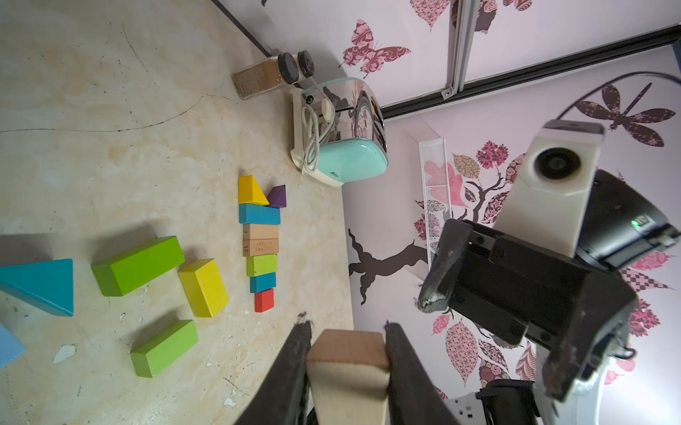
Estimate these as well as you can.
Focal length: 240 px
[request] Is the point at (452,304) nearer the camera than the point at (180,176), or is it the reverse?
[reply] point at (452,304)
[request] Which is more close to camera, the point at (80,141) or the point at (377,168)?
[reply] point at (80,141)
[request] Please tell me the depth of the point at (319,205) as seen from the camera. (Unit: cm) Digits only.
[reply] 66.8
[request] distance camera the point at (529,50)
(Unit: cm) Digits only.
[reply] 65.7
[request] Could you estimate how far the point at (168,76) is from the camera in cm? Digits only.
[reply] 30.2
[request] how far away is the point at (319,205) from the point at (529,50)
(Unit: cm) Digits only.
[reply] 70.9
